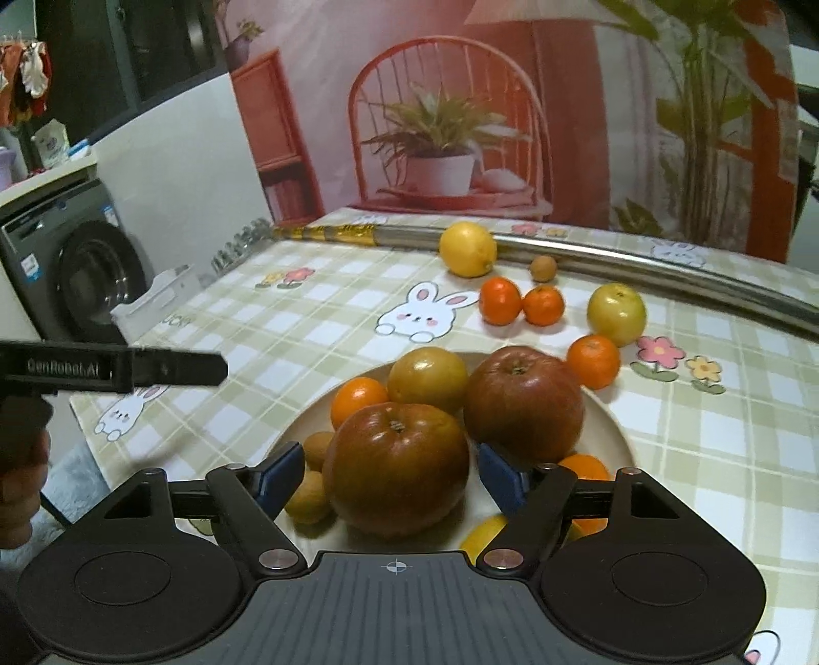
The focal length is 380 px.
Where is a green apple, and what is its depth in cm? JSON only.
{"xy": [616, 313], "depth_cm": 22.7}
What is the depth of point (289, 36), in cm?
59.9
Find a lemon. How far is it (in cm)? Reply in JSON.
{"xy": [469, 248], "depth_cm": 34.8}
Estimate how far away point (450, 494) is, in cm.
13.7
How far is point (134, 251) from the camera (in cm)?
125.0
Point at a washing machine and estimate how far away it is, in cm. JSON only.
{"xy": [76, 275], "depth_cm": 104.5}
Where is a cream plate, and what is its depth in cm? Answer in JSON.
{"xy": [609, 435], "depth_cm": 17.2}
